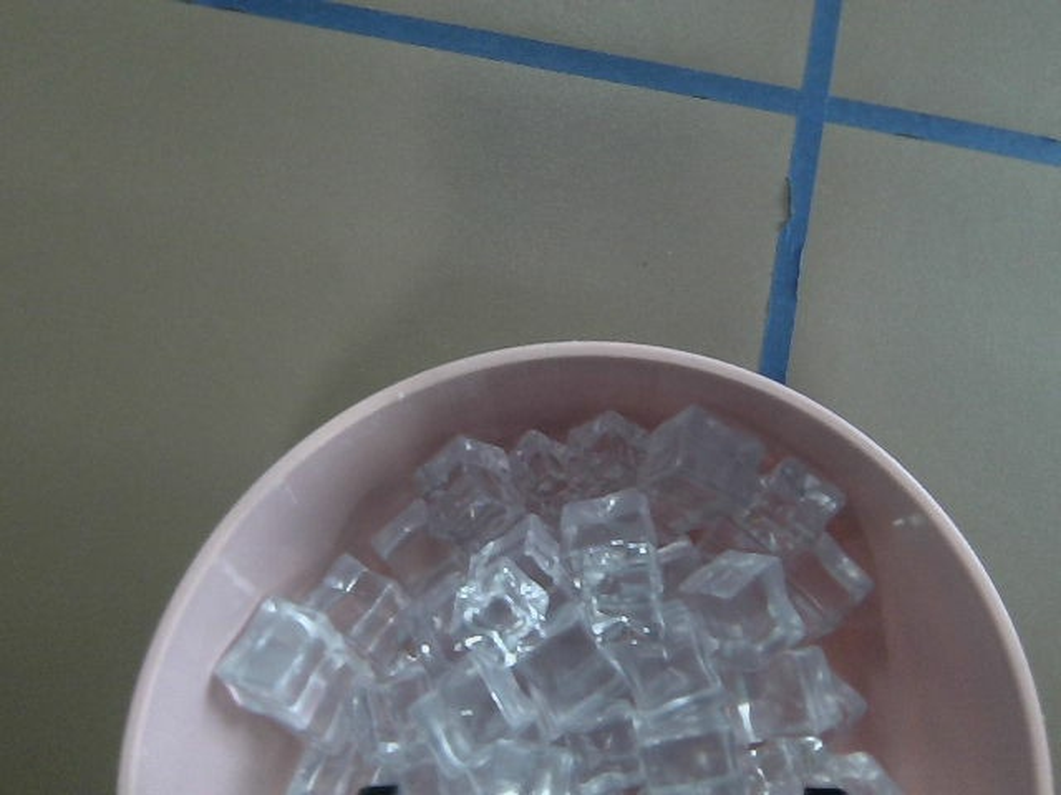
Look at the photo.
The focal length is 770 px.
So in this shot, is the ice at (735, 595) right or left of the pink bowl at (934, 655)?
left

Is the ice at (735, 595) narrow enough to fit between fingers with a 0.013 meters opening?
No.

